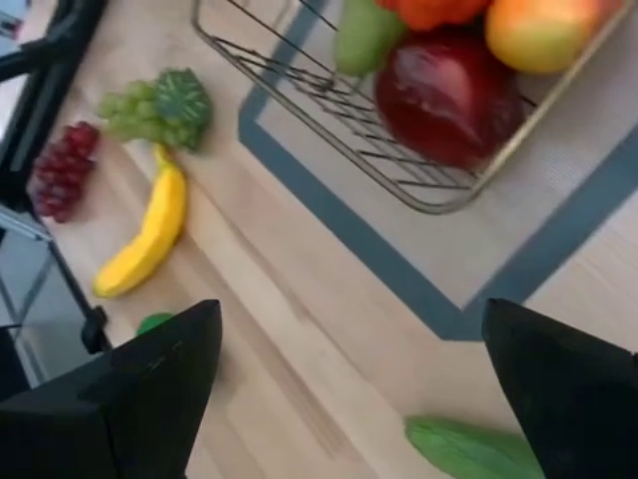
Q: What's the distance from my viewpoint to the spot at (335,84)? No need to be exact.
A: About 14 in from the camera.
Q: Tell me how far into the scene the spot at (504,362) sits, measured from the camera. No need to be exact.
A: I'd estimate 4 in.
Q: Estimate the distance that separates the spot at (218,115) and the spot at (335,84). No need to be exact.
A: Straight line: 5 in.
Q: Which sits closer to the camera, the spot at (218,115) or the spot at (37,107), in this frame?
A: It looks like the spot at (218,115) is nearer.
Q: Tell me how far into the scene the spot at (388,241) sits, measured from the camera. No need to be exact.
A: That's 13 in.
